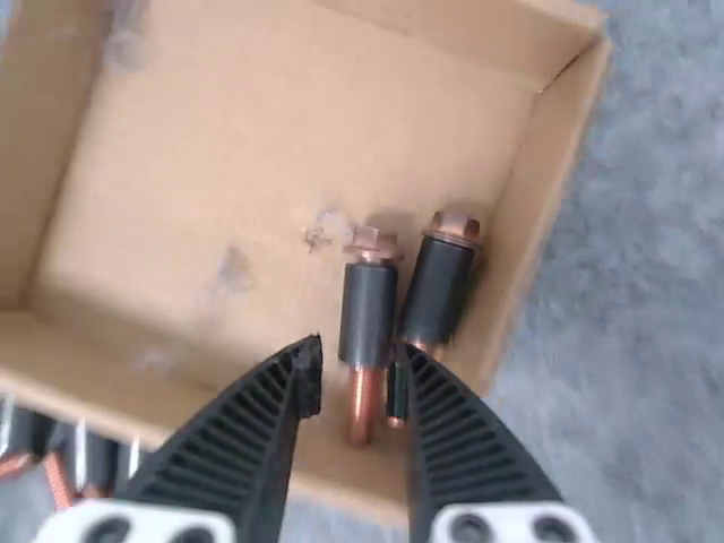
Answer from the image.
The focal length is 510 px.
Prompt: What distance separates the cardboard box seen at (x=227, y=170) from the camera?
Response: Roughly 0.190 m.

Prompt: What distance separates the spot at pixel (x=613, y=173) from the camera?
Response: Roughly 0.182 m.

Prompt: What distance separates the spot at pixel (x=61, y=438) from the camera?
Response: Roughly 0.186 m.

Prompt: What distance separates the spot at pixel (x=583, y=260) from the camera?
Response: Roughly 0.181 m.

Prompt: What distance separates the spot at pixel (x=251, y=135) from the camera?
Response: Roughly 0.191 m.

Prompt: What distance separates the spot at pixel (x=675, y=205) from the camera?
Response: Roughly 0.181 m.

